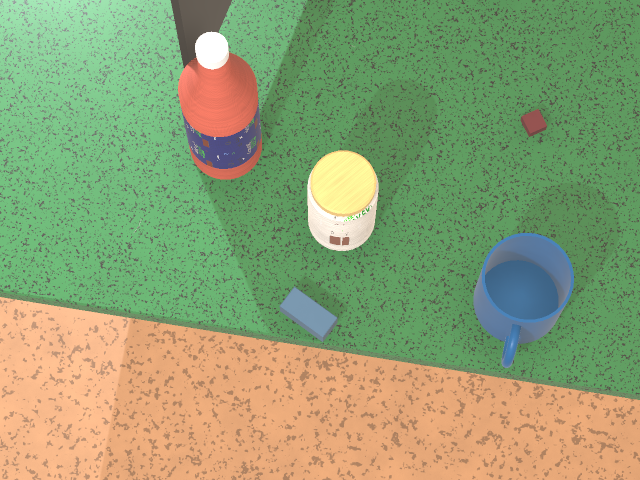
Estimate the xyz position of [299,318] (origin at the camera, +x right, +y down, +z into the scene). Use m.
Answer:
(-0.021, 0.079, 2.017)

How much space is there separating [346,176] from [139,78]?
30.1 centimetres

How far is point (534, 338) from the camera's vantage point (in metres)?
2.024

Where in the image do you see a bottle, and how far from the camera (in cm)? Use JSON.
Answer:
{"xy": [220, 109], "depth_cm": 188.2}

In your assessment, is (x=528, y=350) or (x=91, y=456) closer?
(x=528, y=350)

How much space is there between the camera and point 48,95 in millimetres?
2103

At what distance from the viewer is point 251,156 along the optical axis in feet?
6.701

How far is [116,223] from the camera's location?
6.786 ft

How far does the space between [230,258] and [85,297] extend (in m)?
0.154

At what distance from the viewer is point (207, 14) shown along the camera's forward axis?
6.356 ft

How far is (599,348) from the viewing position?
6.684 feet

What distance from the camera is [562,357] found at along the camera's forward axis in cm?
203.5

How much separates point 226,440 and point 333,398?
160 millimetres

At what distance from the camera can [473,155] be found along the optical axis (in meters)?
2.088

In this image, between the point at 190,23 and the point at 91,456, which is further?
the point at 91,456

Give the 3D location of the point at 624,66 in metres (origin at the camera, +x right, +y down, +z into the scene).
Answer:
(0.323, -0.184, 2.112)

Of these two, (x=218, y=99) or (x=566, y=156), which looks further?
(x=566, y=156)

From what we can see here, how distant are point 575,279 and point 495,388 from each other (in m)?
0.747
